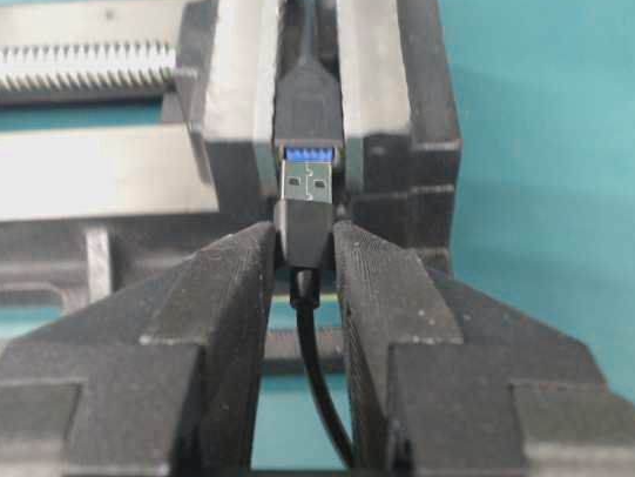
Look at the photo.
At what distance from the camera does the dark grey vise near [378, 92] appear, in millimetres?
Looks like 211 millimetres.
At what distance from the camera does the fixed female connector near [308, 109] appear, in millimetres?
Looks like 210 millimetres.
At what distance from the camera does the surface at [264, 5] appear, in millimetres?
Looks like 243 millimetres.
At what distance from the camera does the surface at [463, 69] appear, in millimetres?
Looks like 324 millimetres.
